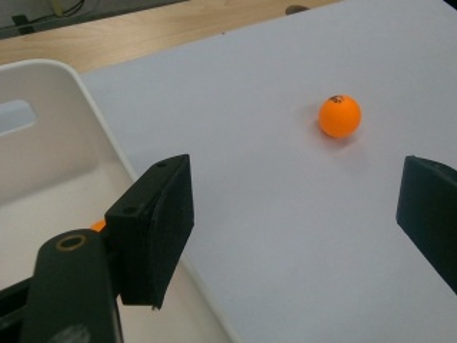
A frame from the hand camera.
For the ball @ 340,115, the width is 1.6 inches.
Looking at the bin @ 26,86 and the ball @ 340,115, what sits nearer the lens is the bin.
